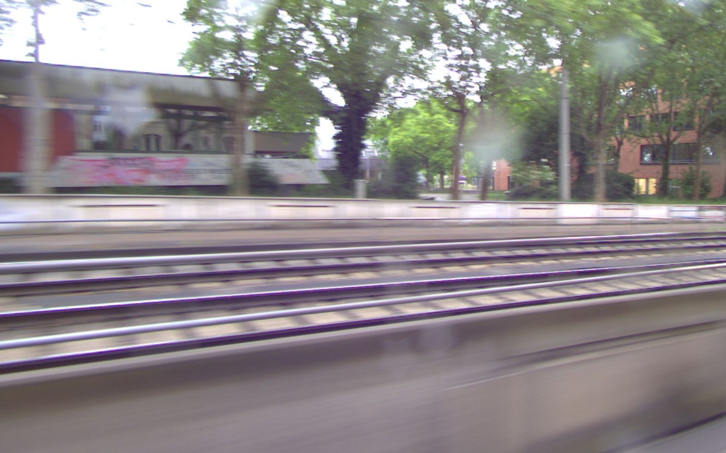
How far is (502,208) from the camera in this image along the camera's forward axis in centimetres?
1690

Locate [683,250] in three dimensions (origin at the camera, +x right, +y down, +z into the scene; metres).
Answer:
(8.62, 0.62, 13.65)

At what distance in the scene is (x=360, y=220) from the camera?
12.2m

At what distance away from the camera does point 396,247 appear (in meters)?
12.1

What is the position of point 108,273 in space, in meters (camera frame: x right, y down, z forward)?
(-4.20, 0.74, 8.88)

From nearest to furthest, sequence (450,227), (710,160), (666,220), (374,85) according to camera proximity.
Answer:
(450,227), (666,220), (374,85), (710,160)

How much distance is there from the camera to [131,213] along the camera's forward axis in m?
11.7

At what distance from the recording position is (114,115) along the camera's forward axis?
23461 mm

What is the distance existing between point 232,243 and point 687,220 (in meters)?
18.6

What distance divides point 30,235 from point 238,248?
13.9ft

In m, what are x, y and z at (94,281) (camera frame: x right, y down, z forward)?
(-4.24, 0.83, 8.54)

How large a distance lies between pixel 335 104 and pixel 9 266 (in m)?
25.7

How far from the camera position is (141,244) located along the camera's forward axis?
35.5 feet

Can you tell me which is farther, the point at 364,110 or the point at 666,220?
the point at 364,110

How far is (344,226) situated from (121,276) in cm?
645

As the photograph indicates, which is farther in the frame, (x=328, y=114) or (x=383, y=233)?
(x=328, y=114)

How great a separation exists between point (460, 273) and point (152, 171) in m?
17.1

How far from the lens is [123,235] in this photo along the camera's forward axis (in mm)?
11680

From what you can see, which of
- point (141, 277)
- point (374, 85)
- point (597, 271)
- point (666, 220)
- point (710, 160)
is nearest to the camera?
point (141, 277)

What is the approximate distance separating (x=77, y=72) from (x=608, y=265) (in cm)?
2193

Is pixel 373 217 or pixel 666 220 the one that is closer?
pixel 373 217

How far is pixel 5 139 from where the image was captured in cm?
2169

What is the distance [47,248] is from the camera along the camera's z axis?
10.4m
